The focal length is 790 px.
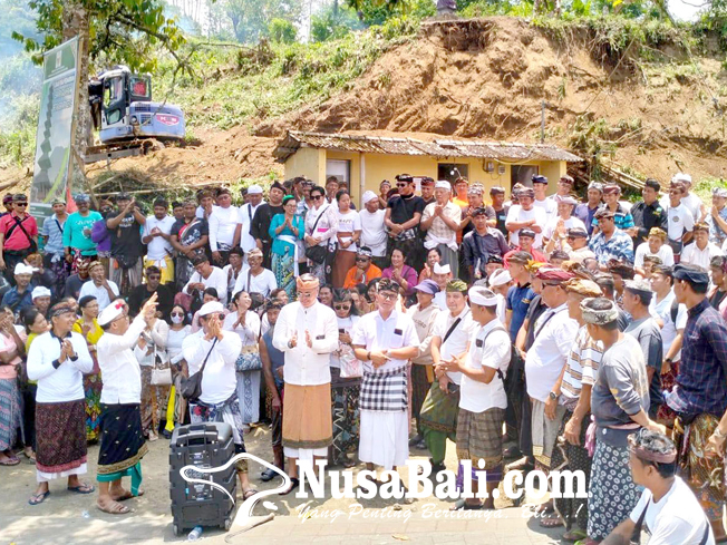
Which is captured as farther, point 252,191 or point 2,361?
point 252,191

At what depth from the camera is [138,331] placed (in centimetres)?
704

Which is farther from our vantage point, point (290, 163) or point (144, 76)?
point (144, 76)

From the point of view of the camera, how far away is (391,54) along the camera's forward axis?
21299 mm

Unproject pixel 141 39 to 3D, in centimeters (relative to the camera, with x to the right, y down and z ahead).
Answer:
(-527, -553, 1877)

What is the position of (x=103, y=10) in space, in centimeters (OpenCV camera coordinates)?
(-523, -526, 1593)

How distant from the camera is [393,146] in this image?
13.5m

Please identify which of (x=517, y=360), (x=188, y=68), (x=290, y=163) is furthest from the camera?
(x=188, y=68)

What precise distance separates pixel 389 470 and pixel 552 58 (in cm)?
1711

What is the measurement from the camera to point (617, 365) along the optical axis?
490 cm

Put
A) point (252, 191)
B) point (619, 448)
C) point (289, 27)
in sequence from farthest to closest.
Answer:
1. point (289, 27)
2. point (252, 191)
3. point (619, 448)

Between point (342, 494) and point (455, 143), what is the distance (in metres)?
8.97

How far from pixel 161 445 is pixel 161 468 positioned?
0.72 metres

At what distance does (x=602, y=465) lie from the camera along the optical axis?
5069 millimetres

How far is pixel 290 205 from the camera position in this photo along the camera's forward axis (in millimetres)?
10311

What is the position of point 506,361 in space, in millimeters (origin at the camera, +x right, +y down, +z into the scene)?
(1165, 725, 6357)

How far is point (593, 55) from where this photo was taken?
73.1ft

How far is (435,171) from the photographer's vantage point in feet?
48.2

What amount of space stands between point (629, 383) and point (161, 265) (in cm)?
748

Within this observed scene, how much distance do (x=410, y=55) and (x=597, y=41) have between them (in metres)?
5.55

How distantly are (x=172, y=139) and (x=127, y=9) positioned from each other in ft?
9.94

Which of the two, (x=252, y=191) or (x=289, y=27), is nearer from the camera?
(x=252, y=191)

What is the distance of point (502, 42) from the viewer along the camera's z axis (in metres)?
21.3
